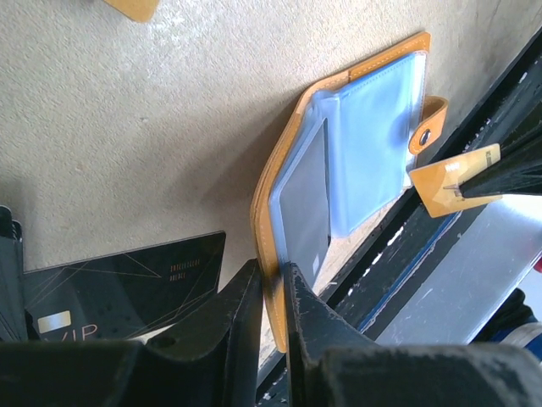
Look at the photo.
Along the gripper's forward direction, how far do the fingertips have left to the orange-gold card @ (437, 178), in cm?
9.4 cm.

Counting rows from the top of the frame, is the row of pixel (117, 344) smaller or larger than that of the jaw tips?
Larger.

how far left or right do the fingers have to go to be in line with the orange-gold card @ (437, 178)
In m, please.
Right by 0.105 m.

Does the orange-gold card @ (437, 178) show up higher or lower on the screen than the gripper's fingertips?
Higher.

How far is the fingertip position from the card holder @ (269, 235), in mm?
15 mm.

